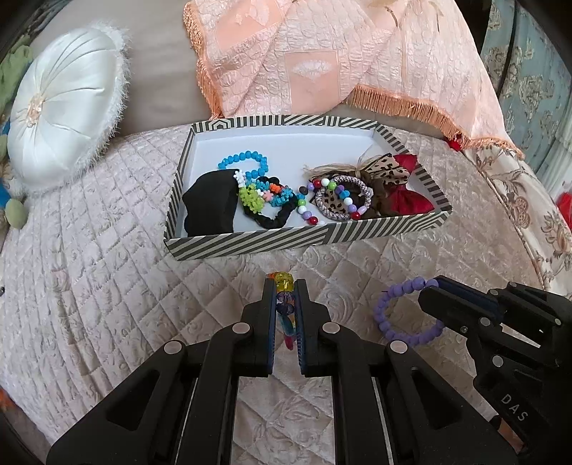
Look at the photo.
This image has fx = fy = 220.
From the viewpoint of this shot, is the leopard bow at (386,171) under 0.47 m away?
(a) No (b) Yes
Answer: b
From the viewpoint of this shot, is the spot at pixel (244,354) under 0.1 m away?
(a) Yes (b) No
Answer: a
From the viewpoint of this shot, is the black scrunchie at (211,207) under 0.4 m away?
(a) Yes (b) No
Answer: a
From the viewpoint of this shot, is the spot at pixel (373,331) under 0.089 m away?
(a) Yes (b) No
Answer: b
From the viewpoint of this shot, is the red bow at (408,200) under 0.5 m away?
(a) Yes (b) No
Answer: a
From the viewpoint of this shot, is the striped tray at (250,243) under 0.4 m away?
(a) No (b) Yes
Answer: b
